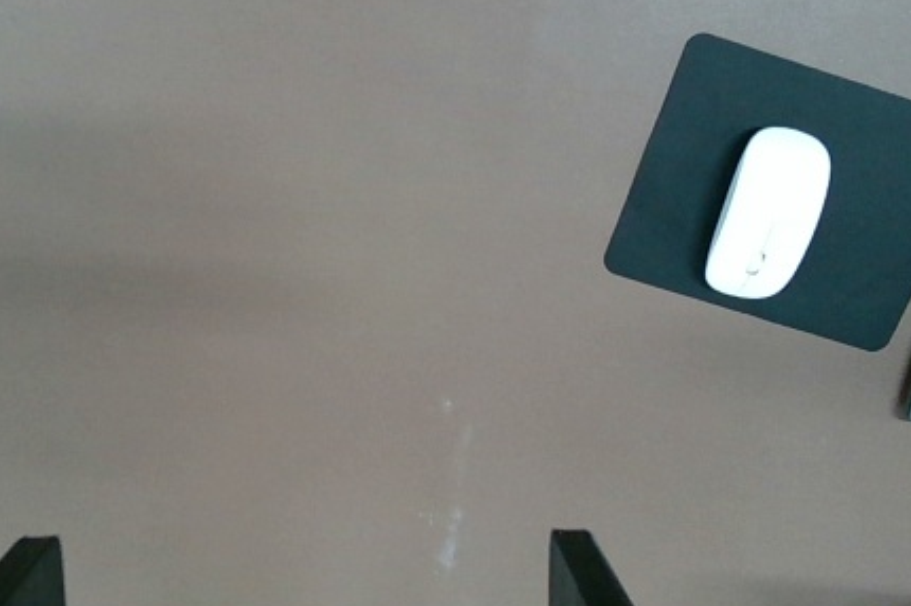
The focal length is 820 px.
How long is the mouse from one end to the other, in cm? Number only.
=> 10.9
